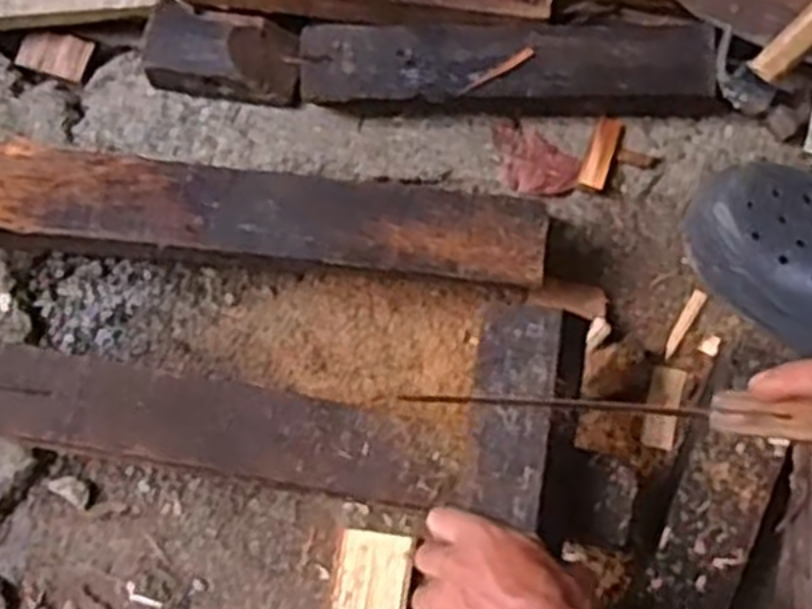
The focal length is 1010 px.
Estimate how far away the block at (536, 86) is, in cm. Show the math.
Edges: (301, 70), (715, 70)
True span: about 31.8 cm
Apparent span = 715 - 301 = 414 px
Depth = focal length * true span / apparent span = 1010 * 31.8 / 414 = 77.6 cm
